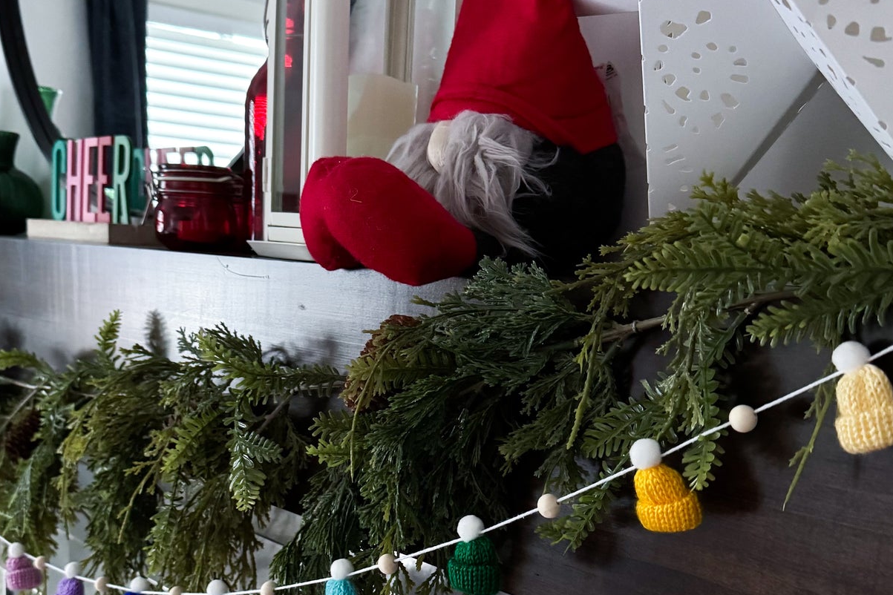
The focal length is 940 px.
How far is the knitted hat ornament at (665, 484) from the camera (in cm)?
42.1
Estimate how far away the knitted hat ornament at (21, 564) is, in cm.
83.8
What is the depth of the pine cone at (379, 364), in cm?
52.5
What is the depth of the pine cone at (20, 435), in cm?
91.3
